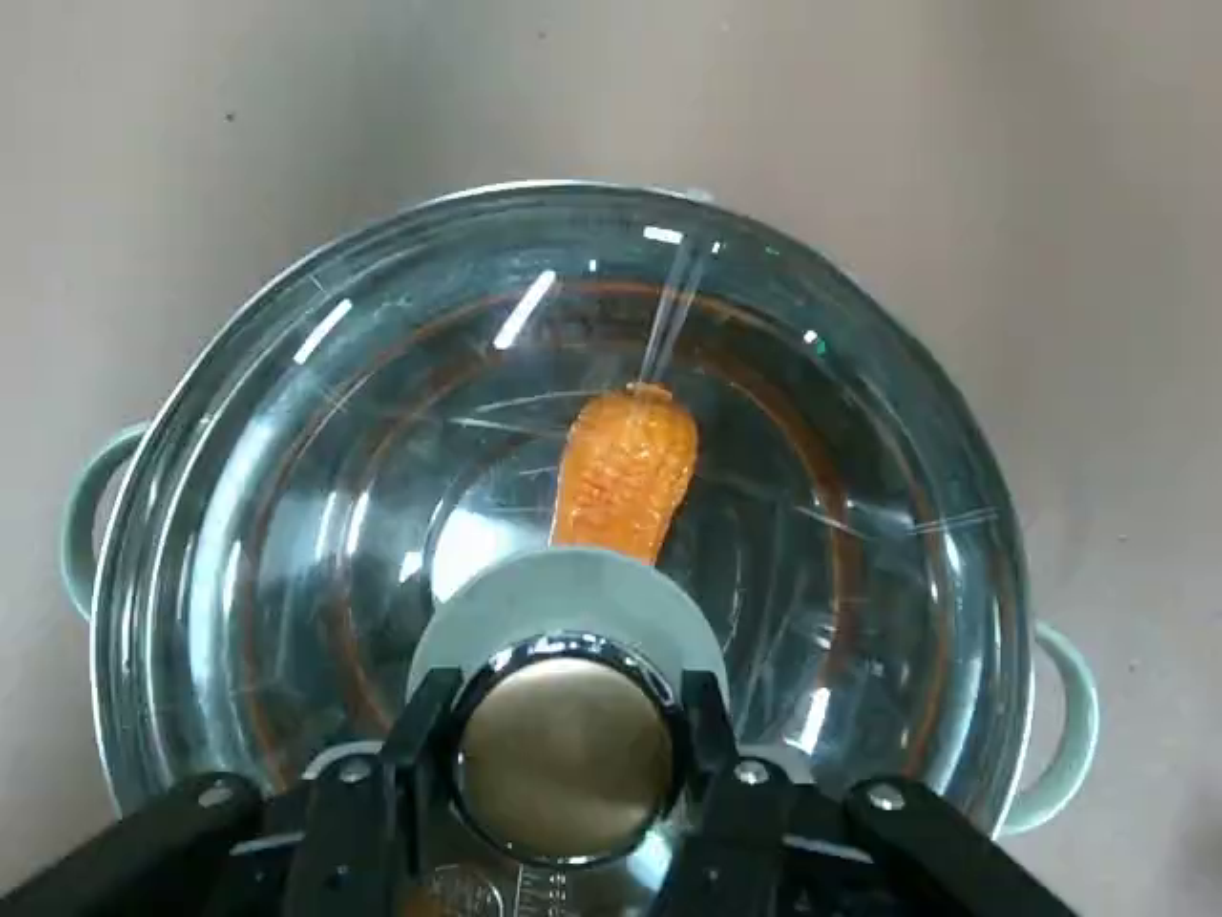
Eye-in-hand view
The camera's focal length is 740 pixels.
So the gripper opens to 2 centimetres. Is the metal knob too wide for it?

yes

The metal knob stays put while the orange corn is moved to it. Is that move closer to the camera or farther from the camera?

closer

The metal knob remains still. In the picture, must the orange corn travel down or up to get to it?

down

